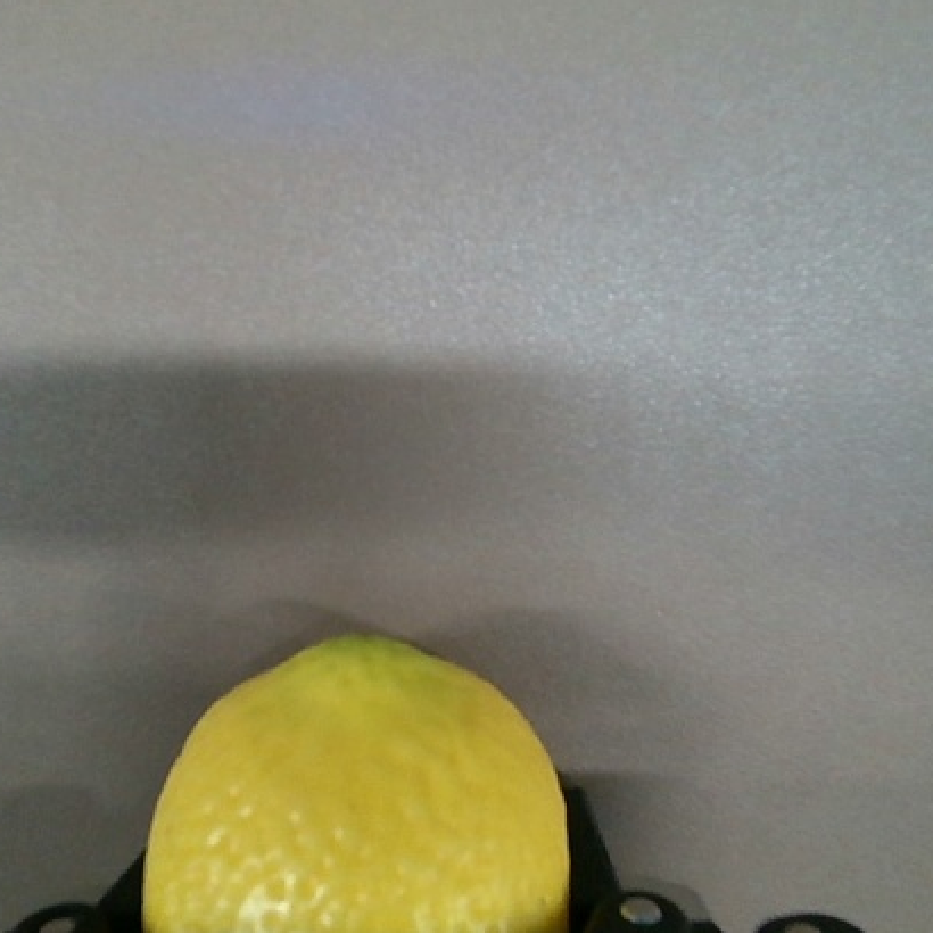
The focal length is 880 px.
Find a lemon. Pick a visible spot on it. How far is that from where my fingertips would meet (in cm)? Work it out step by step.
Where the fingertips would meet: at (386, 825), depth ≈ 16.4 cm
Lemon: at (360, 865), depth ≈ 9.9 cm
Ahead = object depth - fingertip depth = 9.9 - 16.4 = -6.5 cm
Right of the fingertips ≈ 0.1 cm
Down from the fingertips ≈ -1.9 cm
Straight-line distance = √(ahead² + right² + down²) = √((-6.5)² + 0.1² + (-1.9)²) = 6.8 cm
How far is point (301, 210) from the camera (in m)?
0.138
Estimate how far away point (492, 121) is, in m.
0.136
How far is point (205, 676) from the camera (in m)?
0.149
